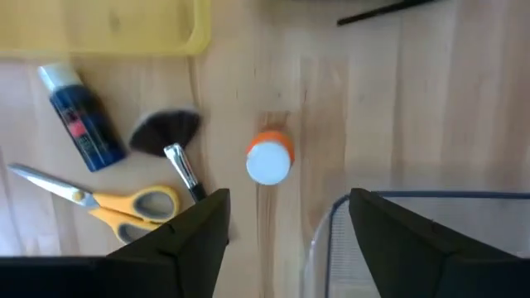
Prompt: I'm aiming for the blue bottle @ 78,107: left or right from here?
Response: Left

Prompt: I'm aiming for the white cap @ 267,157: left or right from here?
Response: Left

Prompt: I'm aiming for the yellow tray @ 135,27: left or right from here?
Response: Left

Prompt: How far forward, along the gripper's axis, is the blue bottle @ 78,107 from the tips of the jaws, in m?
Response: 0.135 metres

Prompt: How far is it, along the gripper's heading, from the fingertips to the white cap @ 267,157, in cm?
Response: 5.4 centimetres

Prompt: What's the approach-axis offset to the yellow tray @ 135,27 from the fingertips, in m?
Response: 0.172 metres

